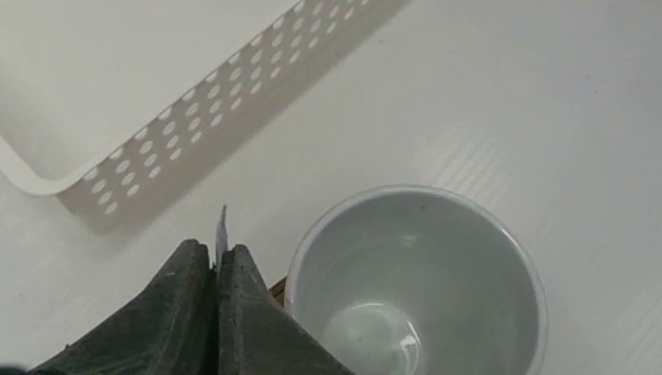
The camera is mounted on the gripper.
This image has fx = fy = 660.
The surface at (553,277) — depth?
35.7 cm
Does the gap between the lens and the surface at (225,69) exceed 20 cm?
Yes
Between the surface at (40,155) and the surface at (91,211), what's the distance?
7.5 cm
